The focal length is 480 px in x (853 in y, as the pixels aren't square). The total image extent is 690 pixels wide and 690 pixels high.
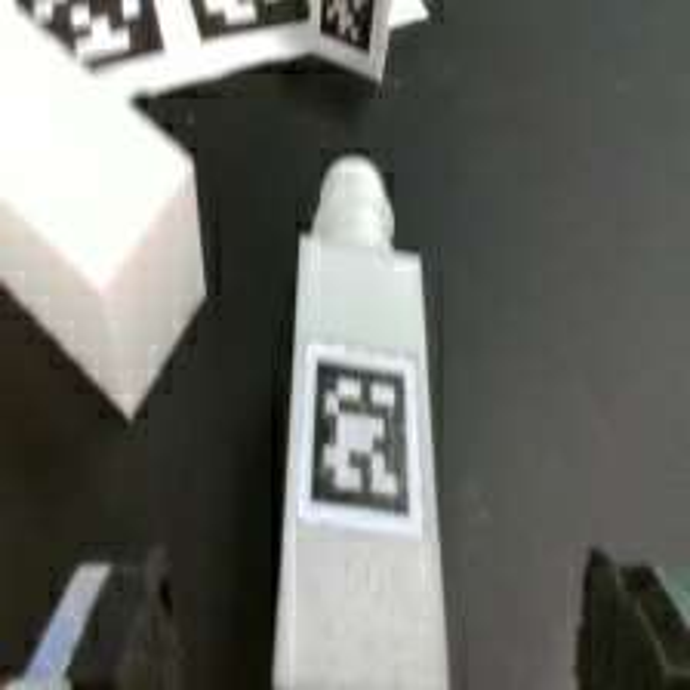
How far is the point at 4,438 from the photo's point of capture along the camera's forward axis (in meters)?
0.123

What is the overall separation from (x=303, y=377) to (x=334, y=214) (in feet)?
0.118

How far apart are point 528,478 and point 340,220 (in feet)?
0.221

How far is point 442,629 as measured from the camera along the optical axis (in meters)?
0.090

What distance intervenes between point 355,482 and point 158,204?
0.202 ft

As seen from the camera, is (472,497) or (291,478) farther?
(472,497)

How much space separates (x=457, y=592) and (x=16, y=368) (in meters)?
0.121

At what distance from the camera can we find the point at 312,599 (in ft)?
0.289

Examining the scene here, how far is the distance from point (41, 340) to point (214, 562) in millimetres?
62

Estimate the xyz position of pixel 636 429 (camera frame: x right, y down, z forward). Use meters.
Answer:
(0.088, 0.016, 0.151)

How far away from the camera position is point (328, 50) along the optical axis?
194 mm

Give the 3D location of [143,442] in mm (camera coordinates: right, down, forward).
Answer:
(-54, 15, 128)

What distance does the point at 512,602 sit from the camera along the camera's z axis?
0.411 ft

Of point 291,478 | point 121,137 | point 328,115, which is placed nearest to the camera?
point 291,478

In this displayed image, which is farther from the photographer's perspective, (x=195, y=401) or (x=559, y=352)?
(x=559, y=352)

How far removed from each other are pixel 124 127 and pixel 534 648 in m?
0.127

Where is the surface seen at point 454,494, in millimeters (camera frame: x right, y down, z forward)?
(29, 24, 134)

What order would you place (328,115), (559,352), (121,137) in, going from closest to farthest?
1. (121,137)
2. (559,352)
3. (328,115)

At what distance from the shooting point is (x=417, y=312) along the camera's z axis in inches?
4.58

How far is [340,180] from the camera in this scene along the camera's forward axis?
5.39 inches

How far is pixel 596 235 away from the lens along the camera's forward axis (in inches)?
7.06

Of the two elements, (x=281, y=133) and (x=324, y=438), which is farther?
(x=281, y=133)

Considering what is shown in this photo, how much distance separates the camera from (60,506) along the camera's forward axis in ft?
0.391
